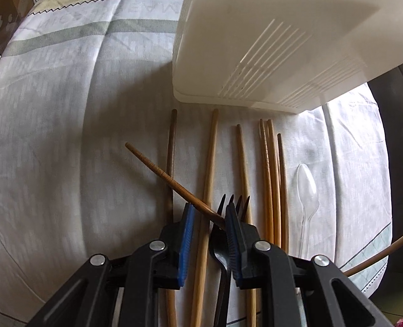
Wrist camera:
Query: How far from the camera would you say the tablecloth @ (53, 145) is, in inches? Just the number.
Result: 4.5
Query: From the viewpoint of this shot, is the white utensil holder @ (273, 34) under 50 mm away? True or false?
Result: false
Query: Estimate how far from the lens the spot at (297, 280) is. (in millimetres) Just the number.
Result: 63
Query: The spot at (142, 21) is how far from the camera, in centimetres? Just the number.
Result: 15.1
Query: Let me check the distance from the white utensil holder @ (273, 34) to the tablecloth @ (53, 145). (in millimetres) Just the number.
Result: 158
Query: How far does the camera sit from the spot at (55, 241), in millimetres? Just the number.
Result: 103
